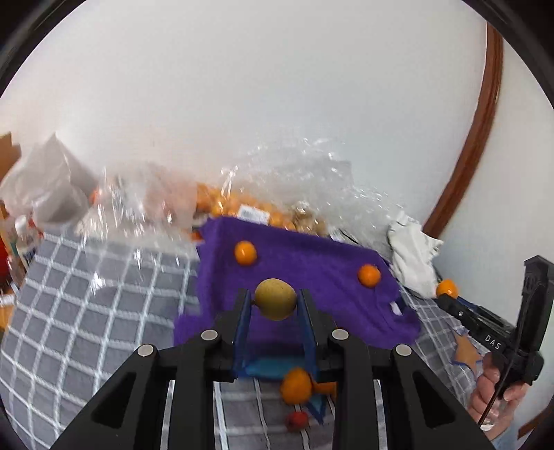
### Can you tell me which is farther away, the small red fruit at (297, 420) or the pear-like fruit at (275, 298)?
The small red fruit.

### Quick sanity check: the point at (221, 117) more than 20 centimetres out from the camera? (Y/N)
Y.

### Please report the distance between the lens and the point at (372, 194).
44.9 centimetres.

